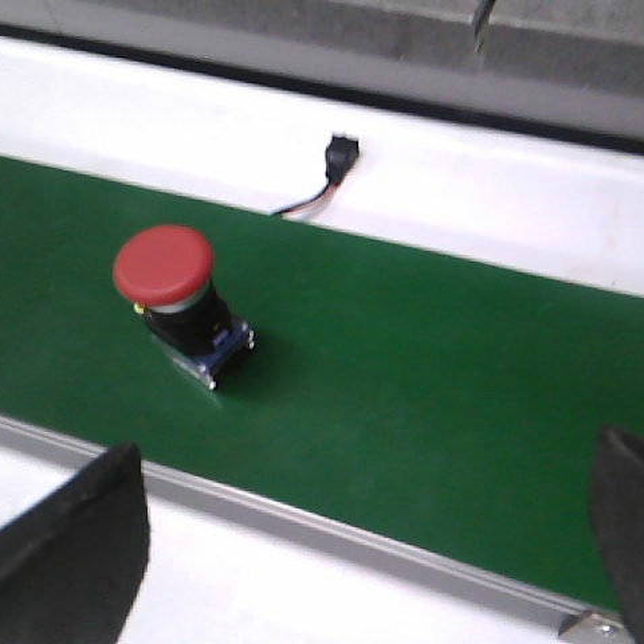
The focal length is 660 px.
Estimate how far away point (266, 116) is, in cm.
50.4
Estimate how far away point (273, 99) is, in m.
0.514
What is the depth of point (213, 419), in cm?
29.6
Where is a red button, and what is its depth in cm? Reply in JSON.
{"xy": [165, 262], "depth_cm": 24.5}
